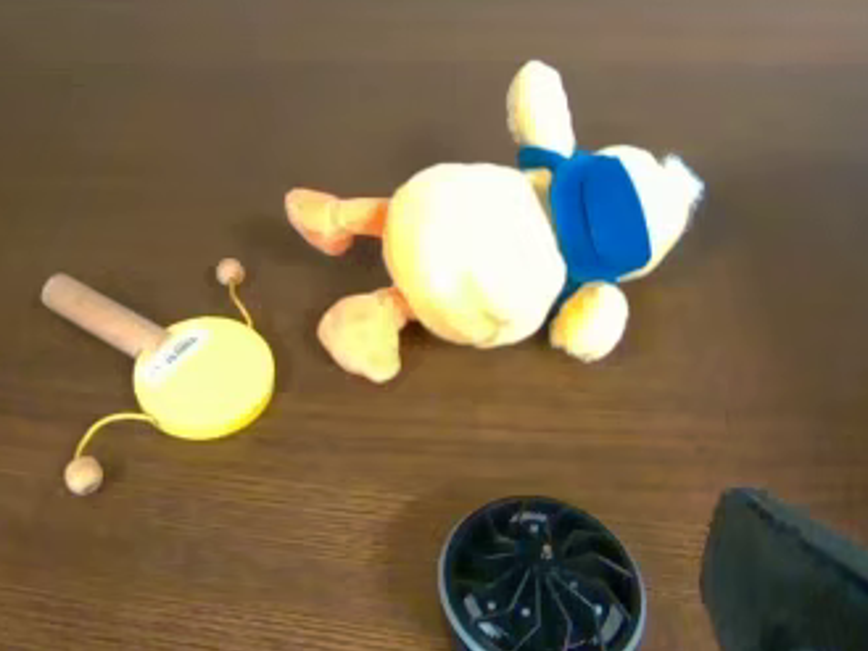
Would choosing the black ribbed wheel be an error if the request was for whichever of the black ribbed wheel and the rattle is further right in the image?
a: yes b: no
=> b
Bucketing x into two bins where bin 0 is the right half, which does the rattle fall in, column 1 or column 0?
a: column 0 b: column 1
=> b
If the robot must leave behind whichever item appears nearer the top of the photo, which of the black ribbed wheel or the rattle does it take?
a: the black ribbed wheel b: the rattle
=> a
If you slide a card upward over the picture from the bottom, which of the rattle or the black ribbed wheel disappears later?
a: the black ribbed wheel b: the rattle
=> b
